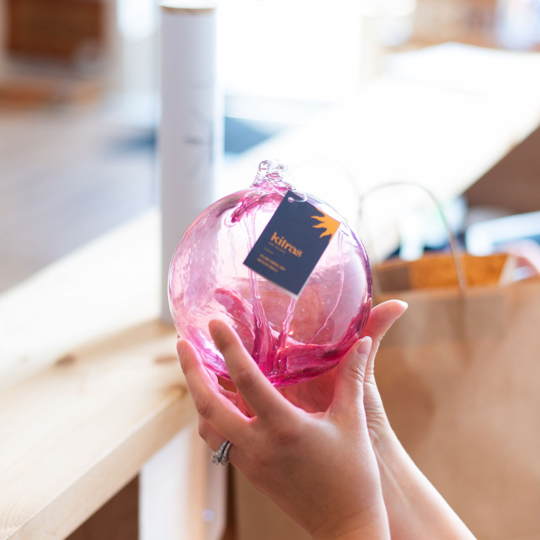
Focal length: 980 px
The pink glass orb @ x=262, y=301 has a depth from the camera of 72 centimeters.
From the lens, the point at x=487, y=381 is about 99 centimeters away.
Measured from the camera, the navy blue hang tag @ x=292, y=243 is 70 centimeters away.
Seen from the camera, the point at x=7, y=432 lies at a depth of 83 centimeters.
